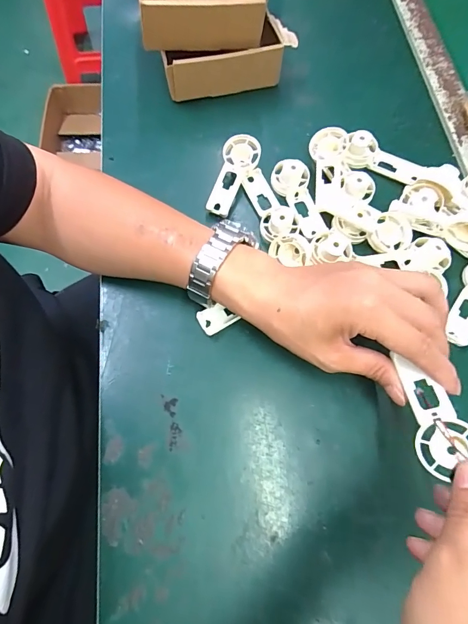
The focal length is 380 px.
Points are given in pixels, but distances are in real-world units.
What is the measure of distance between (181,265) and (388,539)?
0.896 ft

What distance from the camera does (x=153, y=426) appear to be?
0.334 m

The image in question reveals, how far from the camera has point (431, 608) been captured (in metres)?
0.181

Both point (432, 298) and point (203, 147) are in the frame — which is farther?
point (203, 147)

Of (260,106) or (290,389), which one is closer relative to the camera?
(290,389)

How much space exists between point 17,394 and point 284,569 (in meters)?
0.256

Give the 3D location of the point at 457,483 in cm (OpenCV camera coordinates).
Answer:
(12.3, 9.5, 22.9)

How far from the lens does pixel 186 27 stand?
378 mm

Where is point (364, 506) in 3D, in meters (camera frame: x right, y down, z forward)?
(0.103, 0.156, 0.325)

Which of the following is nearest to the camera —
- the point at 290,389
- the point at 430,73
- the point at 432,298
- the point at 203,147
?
the point at 432,298

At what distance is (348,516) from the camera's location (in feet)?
1.056

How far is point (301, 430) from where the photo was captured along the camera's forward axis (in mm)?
341

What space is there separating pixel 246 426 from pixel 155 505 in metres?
0.099

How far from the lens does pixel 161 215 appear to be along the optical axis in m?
0.327

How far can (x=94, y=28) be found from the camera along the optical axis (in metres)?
1.352

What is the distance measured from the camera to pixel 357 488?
1.083ft

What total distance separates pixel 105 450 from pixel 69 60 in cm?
139.2

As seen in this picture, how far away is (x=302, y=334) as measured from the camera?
0.284 metres

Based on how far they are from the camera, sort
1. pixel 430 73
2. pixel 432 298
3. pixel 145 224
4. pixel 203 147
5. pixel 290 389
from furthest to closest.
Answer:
pixel 430 73
pixel 203 147
pixel 290 389
pixel 145 224
pixel 432 298

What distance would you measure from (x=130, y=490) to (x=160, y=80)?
46.3 cm

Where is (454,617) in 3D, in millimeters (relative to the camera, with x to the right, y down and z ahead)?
(92, 129, 176)

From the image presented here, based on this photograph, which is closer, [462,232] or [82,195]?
[82,195]

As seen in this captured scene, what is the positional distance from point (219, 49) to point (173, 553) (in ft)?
1.652
